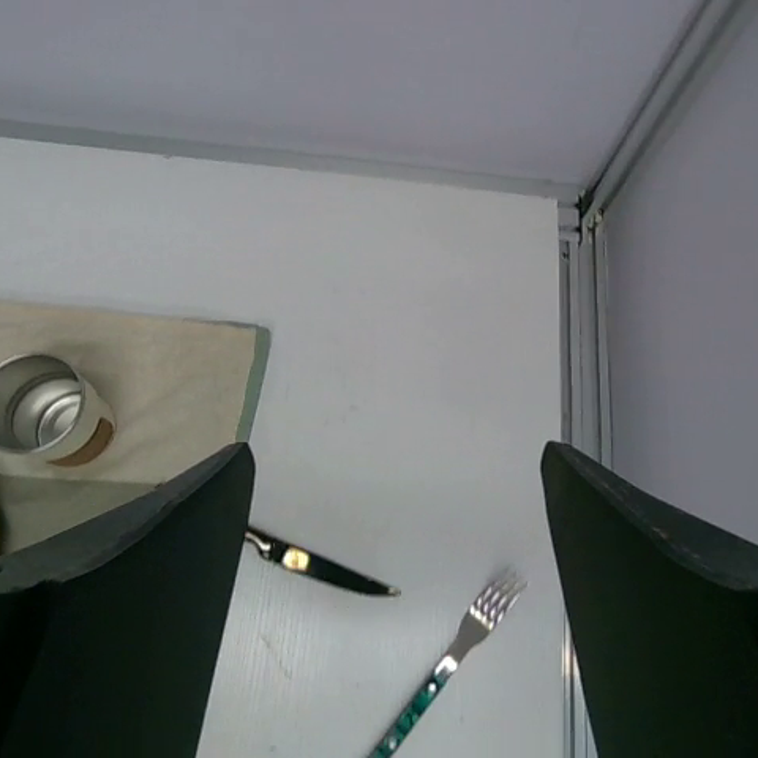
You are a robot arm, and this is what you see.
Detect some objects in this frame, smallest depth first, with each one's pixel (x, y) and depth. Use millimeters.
fork with green handle: [485, 613], 500 mm
black knife: [292, 558], 500 mm

